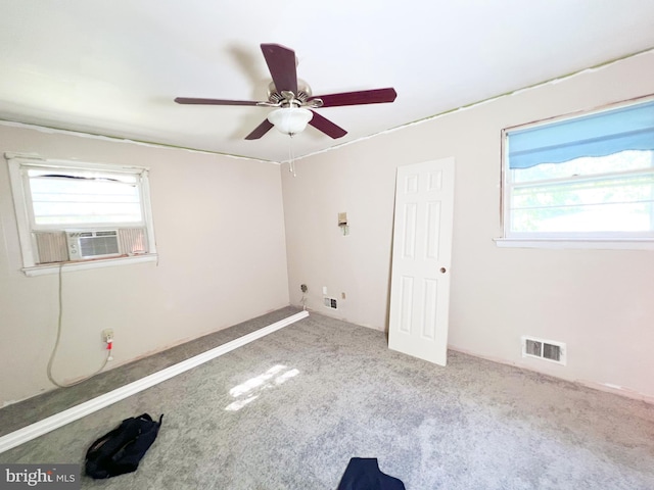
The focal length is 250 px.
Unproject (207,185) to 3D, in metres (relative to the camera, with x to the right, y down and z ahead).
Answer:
(-1.54, -0.77, 3.21)

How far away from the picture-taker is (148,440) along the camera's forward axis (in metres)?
1.59

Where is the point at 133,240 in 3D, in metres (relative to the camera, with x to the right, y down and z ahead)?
(-2.10, -0.05, 2.69)

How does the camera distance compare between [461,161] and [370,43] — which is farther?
[461,161]

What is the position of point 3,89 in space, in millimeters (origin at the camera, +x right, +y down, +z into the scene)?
(-2134, -1028, 1636)

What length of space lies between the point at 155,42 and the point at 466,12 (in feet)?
5.30

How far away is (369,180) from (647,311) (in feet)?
8.02

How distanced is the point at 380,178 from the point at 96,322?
3311mm

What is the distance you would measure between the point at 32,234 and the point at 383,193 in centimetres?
334

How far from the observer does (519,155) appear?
2078 mm

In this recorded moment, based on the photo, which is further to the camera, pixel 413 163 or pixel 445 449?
pixel 413 163

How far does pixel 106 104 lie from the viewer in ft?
6.29

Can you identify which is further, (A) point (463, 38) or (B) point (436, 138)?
(B) point (436, 138)

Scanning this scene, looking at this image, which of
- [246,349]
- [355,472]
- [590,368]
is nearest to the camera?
[355,472]

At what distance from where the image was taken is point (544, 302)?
203 centimetres

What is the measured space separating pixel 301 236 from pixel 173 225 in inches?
66.9

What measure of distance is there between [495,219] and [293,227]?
2.67 m

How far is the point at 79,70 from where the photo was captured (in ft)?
4.98

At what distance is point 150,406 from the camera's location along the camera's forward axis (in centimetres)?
196

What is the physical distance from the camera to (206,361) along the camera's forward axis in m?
2.55

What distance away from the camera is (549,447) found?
145cm

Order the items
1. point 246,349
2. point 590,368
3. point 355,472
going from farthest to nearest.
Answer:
point 246,349 → point 590,368 → point 355,472

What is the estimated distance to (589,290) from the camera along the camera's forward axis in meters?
1.86
